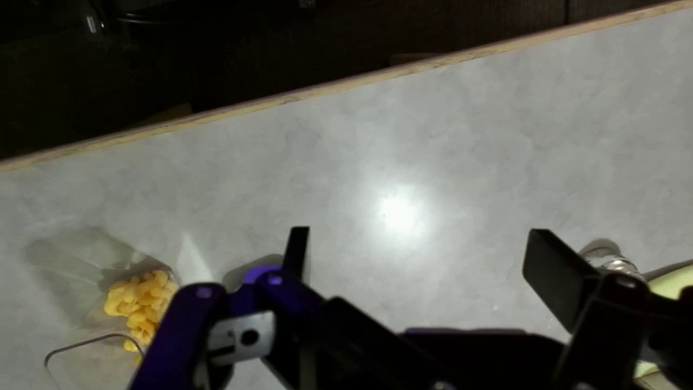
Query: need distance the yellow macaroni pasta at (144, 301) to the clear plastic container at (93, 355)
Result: About 17.9 cm apart.
